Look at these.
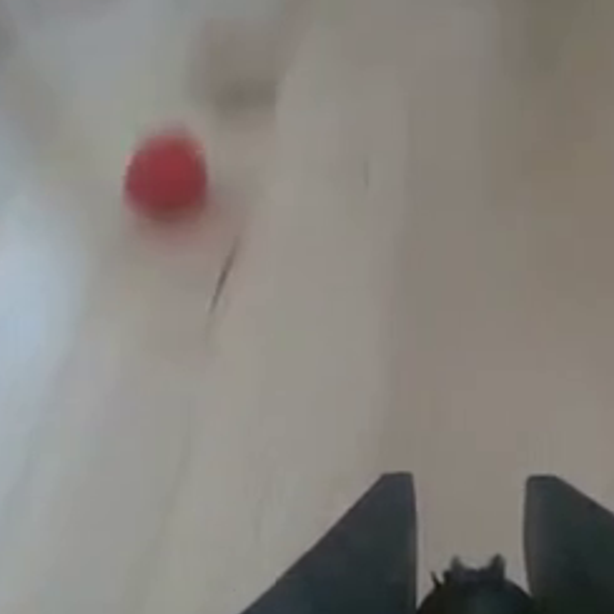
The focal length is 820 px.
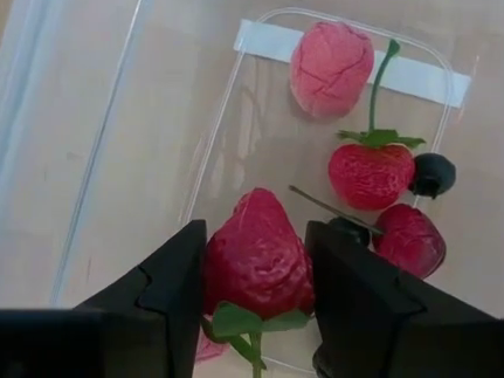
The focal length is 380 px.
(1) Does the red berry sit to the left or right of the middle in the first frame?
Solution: left
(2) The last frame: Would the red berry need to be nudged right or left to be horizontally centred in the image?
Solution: left
